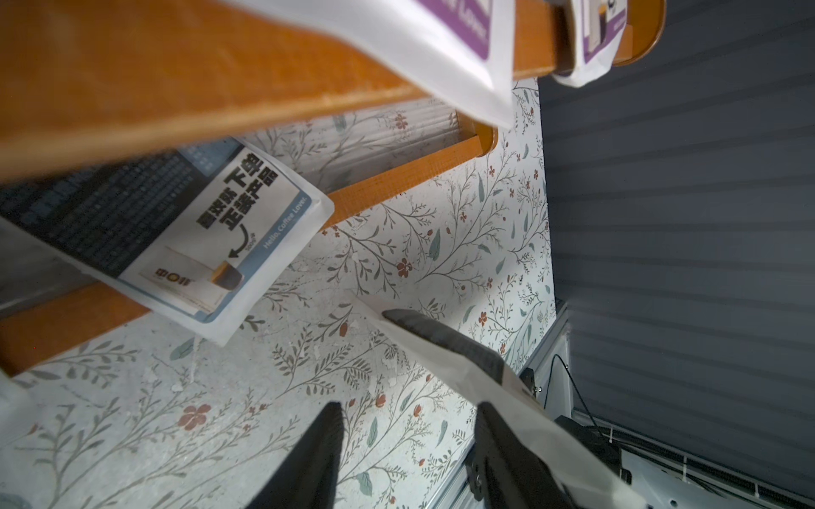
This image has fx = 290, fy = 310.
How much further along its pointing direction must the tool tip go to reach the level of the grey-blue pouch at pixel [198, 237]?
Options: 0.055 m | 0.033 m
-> 0.055 m
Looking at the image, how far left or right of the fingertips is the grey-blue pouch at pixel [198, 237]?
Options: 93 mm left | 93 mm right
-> 93 mm left
